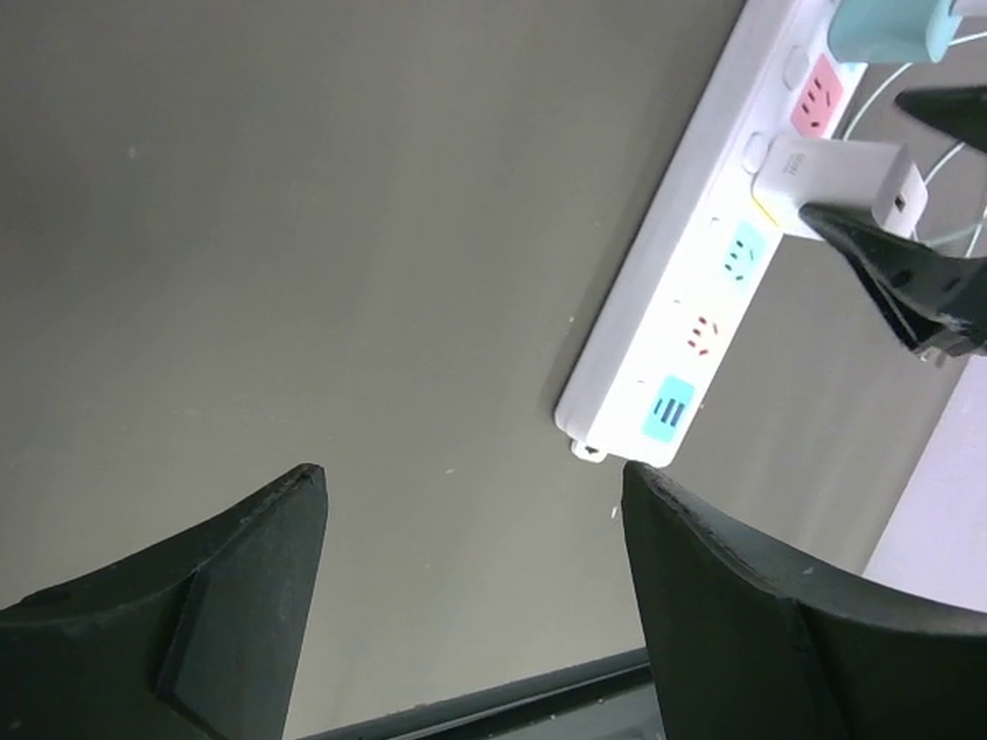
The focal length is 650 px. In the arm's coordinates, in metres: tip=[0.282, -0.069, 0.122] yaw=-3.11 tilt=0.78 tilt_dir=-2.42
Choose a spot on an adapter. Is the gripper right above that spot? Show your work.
Adapter: pixel (875, 180)
Going straight down, the gripper lands at: (290, 355)
Gap right in the image ≈ 0.228 m
Gap up in the image ≈ 0.052 m
Image right, in the arm's axes = (cos(yaw), sin(yaw)) = (cos(-3.11), sin(-3.11)) = (-1.000, -0.032)
Image up, in the arm's axes = (-sin(yaw), cos(yaw)) = (0.032, -1.000)
Move = gap right × image right + gap up × image up = 0.228 × (-1.000, -0.032) + 0.052 × (0.032, -1.000) = (-0.226, -0.059) m
Target = tip + move = (0.282, -0.069) + (-0.226, -0.059) = (0.056, -0.128) m
Length of the move = √((-0.226)² + (-0.059)²) = 0.234 m
Lined up (within 0.02 m)? 0.234 ≥ 0.02, so no
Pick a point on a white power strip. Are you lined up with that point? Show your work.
White power strip: pixel (707, 243)
Going straight down, the gripper lands at: (290, 355)
Gap right in the image ≈ 0.196 m
Gap up in the image ≈ 0.022 m
Image right, in the arm's axes = (cos(yaw), sin(yaw)) = (cos(-3.11), sin(-3.11)) = (-1.000, -0.032)
Image up, in the arm's axes = (-sin(yaw), cos(yaw)) = (0.032, -1.000)
Move = gap right × image right + gap up × image up = 0.196 × (-1.000, -0.032) + 0.022 × (0.032, -1.000) = (-0.195, -0.028) m
Target = tip + move = (0.282, -0.069) + (-0.195, -0.028) = (0.087, -0.097) m
Length of the move = √((-0.195)² + (-0.028)²) = 0.197 m
Lined up (within 0.02 m)? 0.197 ≥ 0.02, so no
